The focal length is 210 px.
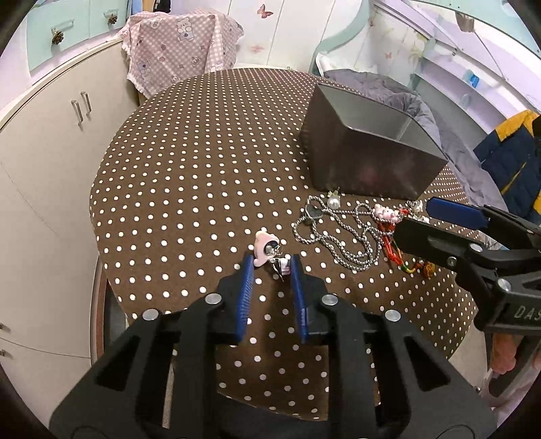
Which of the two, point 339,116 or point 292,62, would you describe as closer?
point 339,116

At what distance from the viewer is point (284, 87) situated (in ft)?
1.074

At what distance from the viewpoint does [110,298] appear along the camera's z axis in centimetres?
64.9

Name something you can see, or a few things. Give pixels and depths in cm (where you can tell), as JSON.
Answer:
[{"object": "metal ring", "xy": [277, 251]}, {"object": "pink checked cloth", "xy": [182, 44], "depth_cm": 69.0}, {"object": "round table", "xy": [189, 176], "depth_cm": 16.5}]

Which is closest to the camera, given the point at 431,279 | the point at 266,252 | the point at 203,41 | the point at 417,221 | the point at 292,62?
the point at 417,221

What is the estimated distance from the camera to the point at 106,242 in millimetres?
114

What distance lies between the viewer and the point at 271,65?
1.461m

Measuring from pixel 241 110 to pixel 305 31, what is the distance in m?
1.670

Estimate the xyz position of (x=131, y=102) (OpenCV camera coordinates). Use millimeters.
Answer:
(-754, -569, 823)

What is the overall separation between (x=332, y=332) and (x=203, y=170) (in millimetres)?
155

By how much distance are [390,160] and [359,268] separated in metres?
0.094

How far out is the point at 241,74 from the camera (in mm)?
338

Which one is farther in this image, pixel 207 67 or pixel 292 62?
pixel 292 62

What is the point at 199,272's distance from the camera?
0.120m

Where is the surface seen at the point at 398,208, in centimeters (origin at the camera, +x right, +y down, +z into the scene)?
(13.5, 0.0, 19.4)

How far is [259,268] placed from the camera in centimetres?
13.0

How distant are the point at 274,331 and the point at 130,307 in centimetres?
8.9

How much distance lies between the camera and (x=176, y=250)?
0.125 meters
